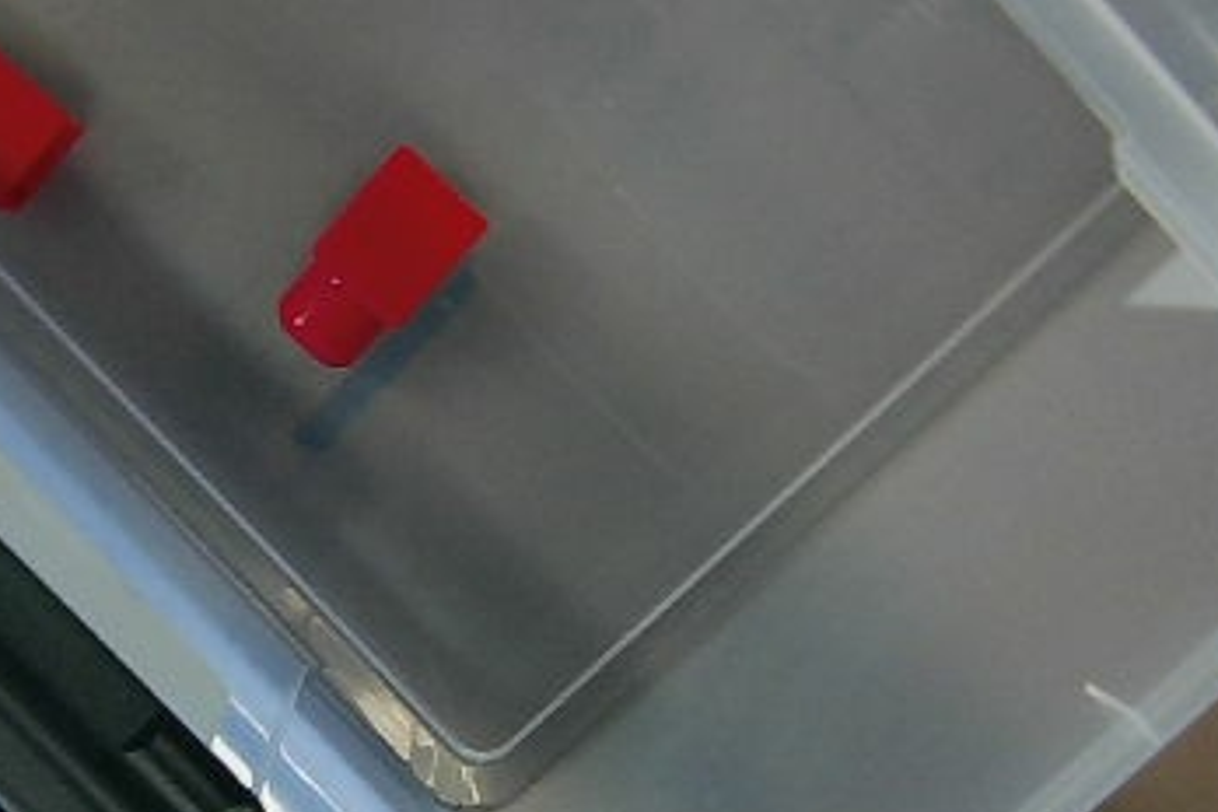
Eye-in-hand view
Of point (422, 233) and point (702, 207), point (422, 233) is higher.
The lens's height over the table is 46.6 centimetres.
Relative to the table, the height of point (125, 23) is 0.0 centimetres.
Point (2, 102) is 3.7 centimetres above the table.
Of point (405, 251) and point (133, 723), point (133, 723) is higher.
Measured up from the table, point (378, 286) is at 4.3 centimetres.
